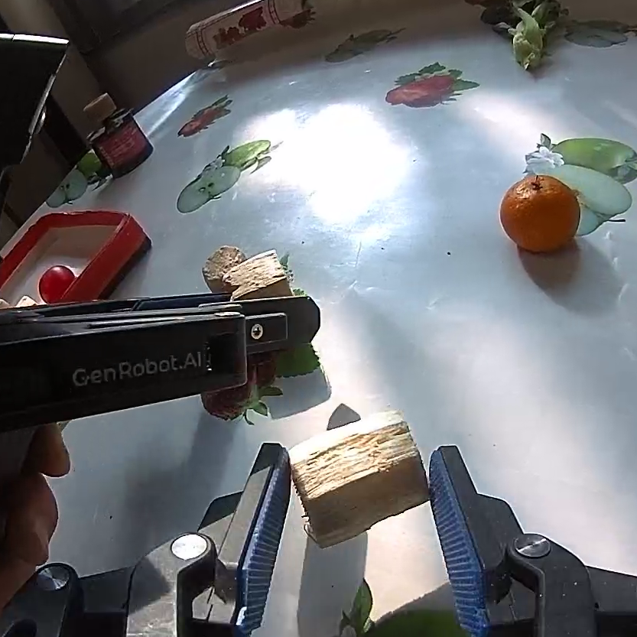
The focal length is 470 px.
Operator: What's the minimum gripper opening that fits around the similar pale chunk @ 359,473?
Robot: 0.032 meters
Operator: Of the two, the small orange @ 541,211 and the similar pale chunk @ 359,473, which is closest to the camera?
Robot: the similar pale chunk
